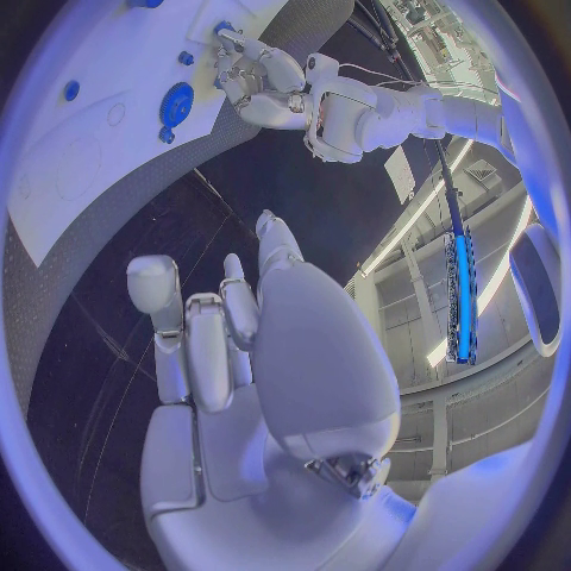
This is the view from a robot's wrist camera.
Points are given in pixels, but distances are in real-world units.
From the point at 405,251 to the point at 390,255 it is 0.32 m.
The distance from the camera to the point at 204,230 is 0.81 m.
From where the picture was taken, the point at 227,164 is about 0.85 m away.
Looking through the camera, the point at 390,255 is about 2.50 m away.
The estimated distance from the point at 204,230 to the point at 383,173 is 1.20 m.
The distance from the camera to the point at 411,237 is 2.44 m.
